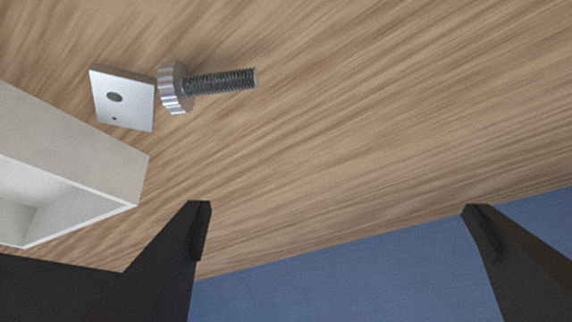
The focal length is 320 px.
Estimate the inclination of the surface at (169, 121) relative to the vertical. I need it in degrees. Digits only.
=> 90
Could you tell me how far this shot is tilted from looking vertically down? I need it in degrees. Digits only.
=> 58
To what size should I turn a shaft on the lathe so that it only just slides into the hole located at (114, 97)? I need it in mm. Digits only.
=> 12
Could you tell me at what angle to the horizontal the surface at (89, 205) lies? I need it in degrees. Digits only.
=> 90
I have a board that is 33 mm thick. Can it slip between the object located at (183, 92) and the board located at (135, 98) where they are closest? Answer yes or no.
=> no
